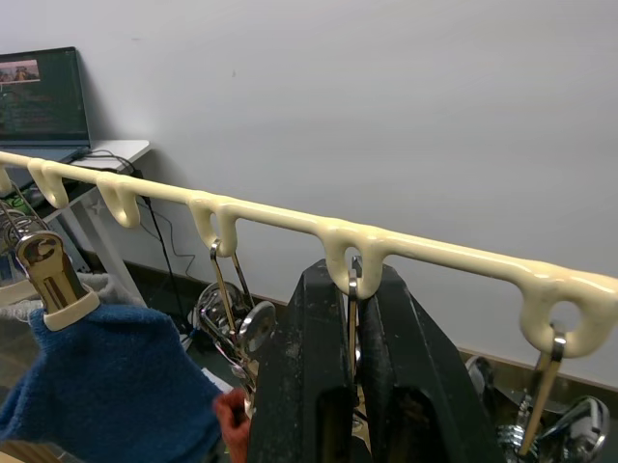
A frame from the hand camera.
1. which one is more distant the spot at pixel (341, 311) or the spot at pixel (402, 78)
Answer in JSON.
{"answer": "spot at pixel (402, 78)"}
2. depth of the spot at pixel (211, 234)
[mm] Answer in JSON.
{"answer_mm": 102}
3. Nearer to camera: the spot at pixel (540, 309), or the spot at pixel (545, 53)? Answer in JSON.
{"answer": "spot at pixel (540, 309)"}
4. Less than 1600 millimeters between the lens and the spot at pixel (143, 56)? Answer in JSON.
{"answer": true}
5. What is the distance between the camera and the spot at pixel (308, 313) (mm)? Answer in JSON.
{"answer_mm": 71}
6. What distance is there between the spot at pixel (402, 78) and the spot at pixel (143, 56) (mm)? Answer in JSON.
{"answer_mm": 598}
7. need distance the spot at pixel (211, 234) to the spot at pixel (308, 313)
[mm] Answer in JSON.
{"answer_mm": 42}
